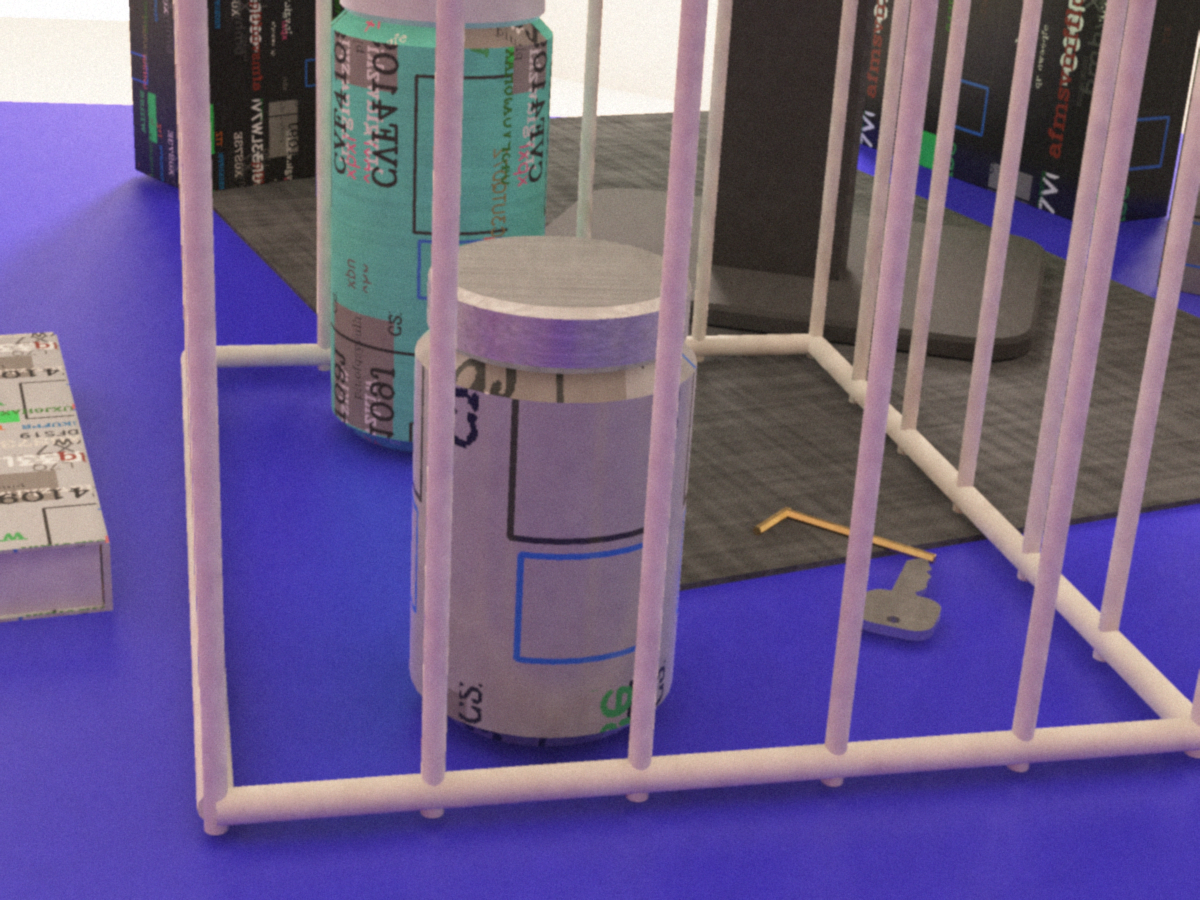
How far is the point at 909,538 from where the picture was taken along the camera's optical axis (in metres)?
0.553

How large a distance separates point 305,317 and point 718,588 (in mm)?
268

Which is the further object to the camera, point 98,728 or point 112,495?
point 112,495

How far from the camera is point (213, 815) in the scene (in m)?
0.390

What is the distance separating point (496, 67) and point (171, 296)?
0.244 metres

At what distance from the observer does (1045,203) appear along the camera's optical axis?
943mm

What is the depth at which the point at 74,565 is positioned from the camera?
481mm

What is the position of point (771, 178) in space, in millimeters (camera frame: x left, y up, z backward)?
(-71, 112, -757)

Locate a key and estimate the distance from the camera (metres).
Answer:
(903, 605), 0.504 metres

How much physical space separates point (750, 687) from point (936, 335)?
0.910 ft

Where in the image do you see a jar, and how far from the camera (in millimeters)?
(550, 487), 400 millimeters

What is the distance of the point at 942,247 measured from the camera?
2.701 ft

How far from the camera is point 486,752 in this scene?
432 millimetres

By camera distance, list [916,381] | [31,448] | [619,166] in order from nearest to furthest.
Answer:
1. [31,448]
2. [916,381]
3. [619,166]

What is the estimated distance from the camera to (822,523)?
554 mm

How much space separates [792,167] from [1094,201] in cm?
27.6

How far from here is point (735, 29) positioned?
2.425 feet

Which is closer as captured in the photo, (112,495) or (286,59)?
(112,495)

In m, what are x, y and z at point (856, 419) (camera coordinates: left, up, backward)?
(-0.090, 0.011, -0.644)
